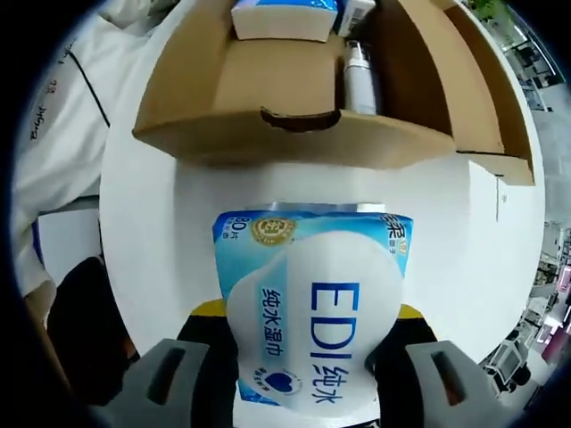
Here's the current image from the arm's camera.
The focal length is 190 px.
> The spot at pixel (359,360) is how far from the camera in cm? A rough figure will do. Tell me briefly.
About 6cm from the camera.
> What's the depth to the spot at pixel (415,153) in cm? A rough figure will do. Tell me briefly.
Around 8cm.
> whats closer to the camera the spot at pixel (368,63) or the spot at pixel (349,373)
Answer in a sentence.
Pretty sure it's the spot at pixel (349,373).
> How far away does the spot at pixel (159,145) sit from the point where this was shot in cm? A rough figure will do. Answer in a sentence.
It's 8cm away.
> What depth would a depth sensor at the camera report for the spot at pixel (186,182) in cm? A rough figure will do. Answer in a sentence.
Its depth is about 14cm.
